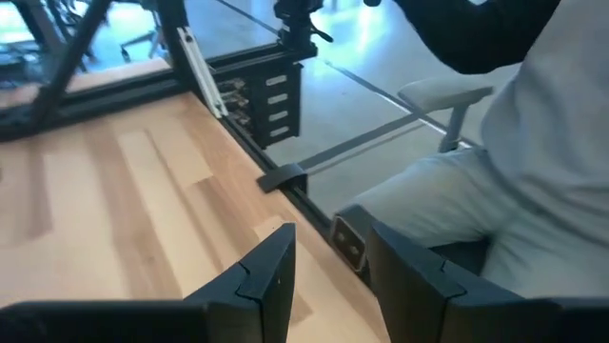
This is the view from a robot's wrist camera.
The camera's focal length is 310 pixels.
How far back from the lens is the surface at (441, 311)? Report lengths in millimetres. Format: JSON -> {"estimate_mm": 61}
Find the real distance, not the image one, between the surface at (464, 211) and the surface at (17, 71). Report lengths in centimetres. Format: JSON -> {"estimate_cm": 271.9}
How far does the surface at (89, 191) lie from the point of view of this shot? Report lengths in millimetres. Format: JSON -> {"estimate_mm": 368}
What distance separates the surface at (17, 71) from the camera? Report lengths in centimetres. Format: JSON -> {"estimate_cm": 200.6}
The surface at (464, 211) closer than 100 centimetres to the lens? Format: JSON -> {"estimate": true}
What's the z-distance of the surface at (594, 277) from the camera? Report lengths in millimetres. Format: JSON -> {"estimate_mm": 490}
